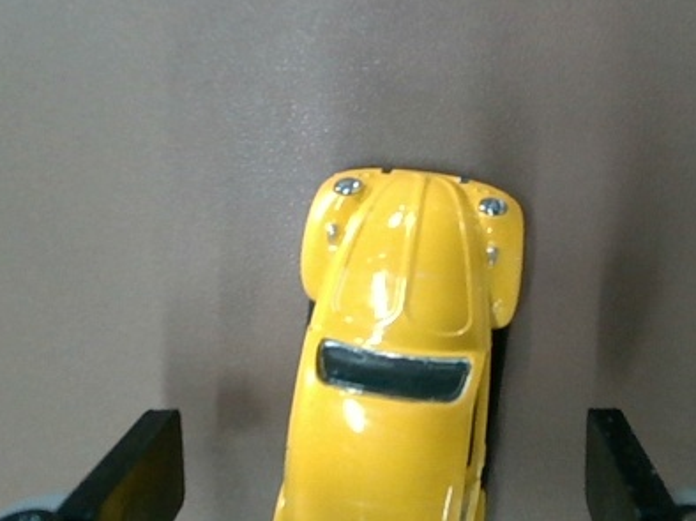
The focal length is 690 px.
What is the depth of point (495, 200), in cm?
13.7
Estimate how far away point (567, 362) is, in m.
0.157
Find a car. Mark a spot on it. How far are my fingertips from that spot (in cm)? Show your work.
Where the fingertips would meet: pixel (386, 421), depth ~ 16.4 cm
Car: pixel (410, 251), depth ~ 13.2 cm
Forward = object depth - fingertip depth = 13.2 - 16.4 = -3.2 cm
Right of the fingertips ~ 0.7 cm
Down from the fingertips ~ -4.5 cm
Straight-line distance = sqrt(forward**2 + right**2 + down**2) = sqrt((-3.2)**2 + 0.7**2 + (-4.5)**2) = 5.6 cm
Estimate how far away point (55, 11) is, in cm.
16.3
